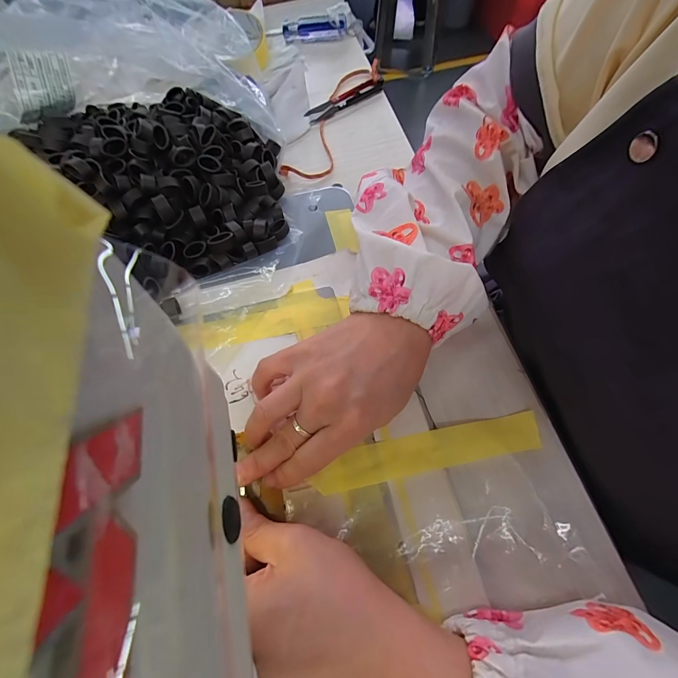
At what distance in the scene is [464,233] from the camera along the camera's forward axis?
0.682 feet

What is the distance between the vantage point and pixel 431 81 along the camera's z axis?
1.970 metres

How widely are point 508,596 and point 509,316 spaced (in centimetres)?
17.0

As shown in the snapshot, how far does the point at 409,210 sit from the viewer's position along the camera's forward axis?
213 mm

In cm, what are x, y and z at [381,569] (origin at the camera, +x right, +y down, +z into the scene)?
(2.4, 13.0, 18.6)

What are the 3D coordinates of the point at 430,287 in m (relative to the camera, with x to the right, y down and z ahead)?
(0.051, -0.029, 0.184)

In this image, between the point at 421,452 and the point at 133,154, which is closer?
the point at 421,452

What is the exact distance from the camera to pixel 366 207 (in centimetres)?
22.2

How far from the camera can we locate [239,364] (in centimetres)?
25.0

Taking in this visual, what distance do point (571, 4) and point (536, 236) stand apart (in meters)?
0.126

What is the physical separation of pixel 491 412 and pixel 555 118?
19.1 centimetres

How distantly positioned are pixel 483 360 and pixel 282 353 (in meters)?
0.148

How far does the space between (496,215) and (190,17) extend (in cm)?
42.0

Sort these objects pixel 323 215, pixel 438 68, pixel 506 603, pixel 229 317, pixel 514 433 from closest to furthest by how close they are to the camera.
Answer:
pixel 506 603, pixel 514 433, pixel 229 317, pixel 323 215, pixel 438 68

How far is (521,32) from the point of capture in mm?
220

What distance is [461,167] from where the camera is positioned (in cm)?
23.1

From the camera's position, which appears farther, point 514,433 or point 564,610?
point 514,433

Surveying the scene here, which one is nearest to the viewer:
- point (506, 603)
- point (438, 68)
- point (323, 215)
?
point (506, 603)

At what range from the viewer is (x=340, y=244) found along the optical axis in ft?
0.964

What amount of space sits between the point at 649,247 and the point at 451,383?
131 mm

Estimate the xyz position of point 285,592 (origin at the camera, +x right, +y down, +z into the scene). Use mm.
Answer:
(-23, 111, 144)

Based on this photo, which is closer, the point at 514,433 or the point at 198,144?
the point at 514,433

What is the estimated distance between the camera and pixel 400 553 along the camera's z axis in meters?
0.188
